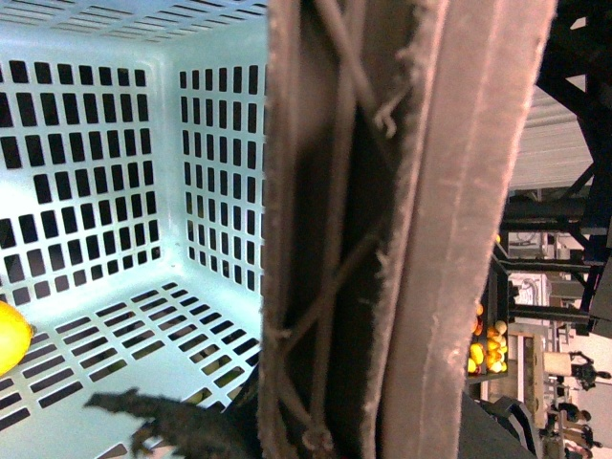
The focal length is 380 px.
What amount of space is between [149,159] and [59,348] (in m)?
0.166

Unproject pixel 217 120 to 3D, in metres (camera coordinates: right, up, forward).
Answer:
(-0.068, 0.088, 0.295)

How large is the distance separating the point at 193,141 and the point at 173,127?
0.026 metres

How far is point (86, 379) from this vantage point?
0.256 m

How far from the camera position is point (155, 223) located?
0.360m

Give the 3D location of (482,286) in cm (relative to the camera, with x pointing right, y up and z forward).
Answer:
(3.6, -1.0, 7.6)

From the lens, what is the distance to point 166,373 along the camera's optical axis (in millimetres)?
269

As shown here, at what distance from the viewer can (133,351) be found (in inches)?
11.17

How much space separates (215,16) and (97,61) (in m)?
0.116

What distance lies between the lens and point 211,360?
0.284 m

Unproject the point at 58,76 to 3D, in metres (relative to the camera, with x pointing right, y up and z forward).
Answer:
(-0.169, 0.108, 0.258)

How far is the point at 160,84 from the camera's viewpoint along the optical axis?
313 millimetres

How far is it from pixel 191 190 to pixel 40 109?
0.125 metres

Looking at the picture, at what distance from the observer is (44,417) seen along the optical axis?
0.228m

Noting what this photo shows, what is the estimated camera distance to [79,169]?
0.951ft

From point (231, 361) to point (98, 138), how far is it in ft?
0.659

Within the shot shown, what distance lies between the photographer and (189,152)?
0.329 metres

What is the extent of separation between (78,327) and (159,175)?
14.3 cm
